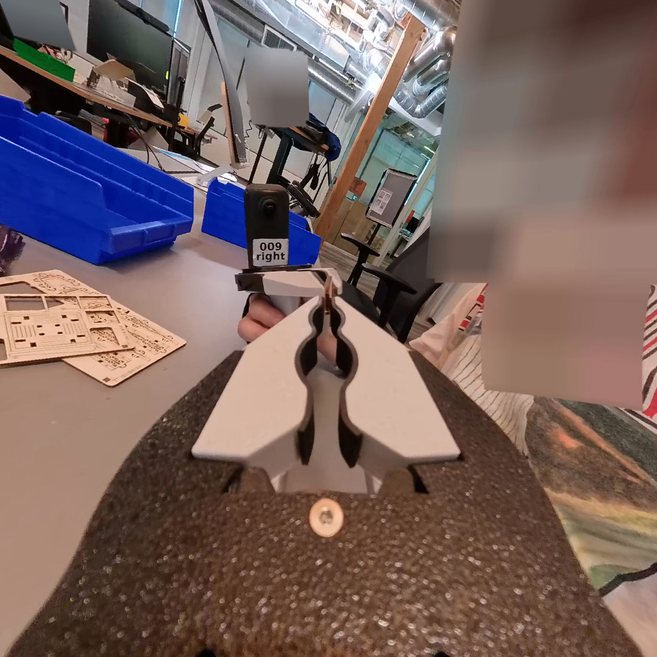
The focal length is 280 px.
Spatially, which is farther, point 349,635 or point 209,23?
point 209,23

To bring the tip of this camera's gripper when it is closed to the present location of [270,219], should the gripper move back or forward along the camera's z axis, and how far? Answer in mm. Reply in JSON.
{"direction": "forward", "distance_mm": 133}

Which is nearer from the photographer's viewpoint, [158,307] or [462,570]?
[462,570]

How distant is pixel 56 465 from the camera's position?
0.547 feet

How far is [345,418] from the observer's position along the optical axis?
0.073 meters

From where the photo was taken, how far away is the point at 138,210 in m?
0.489

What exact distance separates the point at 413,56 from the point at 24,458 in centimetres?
472.1

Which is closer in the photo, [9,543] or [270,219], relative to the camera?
[9,543]

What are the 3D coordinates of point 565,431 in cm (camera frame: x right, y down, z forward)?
(17.9, 7.8, 20.9)

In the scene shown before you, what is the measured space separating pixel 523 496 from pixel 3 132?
2.411ft

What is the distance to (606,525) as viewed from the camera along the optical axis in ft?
0.572

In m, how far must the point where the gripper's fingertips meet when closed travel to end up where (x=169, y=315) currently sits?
0.262

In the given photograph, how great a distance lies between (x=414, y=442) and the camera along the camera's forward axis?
0.221 ft

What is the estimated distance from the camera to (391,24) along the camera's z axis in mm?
2956

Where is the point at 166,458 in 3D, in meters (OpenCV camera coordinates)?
(-0.037, 0.030, 0.063)

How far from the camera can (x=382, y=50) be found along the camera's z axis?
3.878 m

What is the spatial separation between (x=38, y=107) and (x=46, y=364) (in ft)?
11.635

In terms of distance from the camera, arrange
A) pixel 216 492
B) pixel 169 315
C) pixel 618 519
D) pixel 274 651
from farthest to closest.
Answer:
pixel 169 315, pixel 618 519, pixel 216 492, pixel 274 651

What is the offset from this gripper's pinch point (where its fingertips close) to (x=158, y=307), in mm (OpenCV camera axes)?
(-205, -11, 181)

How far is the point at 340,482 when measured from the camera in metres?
0.247

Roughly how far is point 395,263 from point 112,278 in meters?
1.372

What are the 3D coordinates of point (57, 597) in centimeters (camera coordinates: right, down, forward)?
(-4.7, 4.7, 4.8)

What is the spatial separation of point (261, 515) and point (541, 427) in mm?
258

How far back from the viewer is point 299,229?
67.7 centimetres

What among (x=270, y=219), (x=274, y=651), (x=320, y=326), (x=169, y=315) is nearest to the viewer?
(x=274, y=651)

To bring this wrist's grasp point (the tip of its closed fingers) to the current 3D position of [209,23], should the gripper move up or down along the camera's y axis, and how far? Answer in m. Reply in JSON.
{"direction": "up", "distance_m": 0.858}

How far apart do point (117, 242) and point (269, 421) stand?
0.383 m
